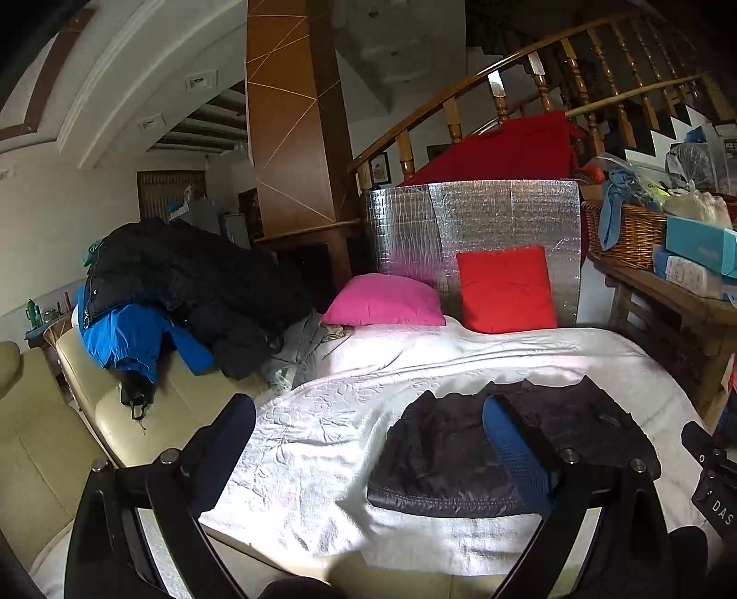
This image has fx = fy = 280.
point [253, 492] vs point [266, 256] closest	point [253, 492]
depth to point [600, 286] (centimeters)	105.6
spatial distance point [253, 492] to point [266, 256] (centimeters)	78.2
